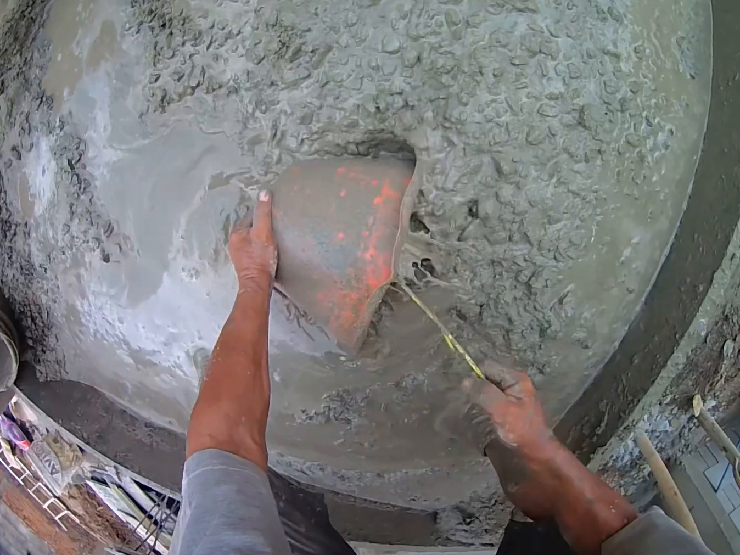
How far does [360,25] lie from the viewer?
0.364 metres

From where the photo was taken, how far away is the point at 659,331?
40.3cm

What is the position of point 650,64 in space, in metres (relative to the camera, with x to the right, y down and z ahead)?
(0.402, -0.333, 0.300)

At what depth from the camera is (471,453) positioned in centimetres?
68.3

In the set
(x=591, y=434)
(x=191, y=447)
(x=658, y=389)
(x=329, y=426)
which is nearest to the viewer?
(x=191, y=447)

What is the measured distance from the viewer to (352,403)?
0.655m

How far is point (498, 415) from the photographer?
0.296 metres

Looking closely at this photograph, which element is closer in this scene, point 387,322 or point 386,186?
point 386,186

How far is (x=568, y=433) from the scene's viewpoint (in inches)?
22.26

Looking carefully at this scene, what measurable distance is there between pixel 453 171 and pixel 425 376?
0.377 m

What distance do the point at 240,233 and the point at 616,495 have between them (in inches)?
21.58

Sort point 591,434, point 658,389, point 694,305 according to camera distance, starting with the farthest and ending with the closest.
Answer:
point 591,434 > point 658,389 > point 694,305

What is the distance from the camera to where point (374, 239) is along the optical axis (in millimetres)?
397

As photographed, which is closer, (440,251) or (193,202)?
(440,251)

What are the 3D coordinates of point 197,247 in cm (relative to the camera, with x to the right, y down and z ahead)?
(-31.6, -5.5, 56.0)

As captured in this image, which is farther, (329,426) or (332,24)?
(329,426)

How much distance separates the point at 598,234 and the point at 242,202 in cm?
57.1

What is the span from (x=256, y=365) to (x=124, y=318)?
0.511 metres

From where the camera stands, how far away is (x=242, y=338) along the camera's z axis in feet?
1.124

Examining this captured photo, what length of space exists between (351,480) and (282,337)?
438 millimetres

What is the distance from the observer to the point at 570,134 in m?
0.364

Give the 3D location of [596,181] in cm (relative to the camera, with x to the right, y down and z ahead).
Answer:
(31.3, -14.1, 38.6)

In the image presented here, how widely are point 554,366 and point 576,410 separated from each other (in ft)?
0.512
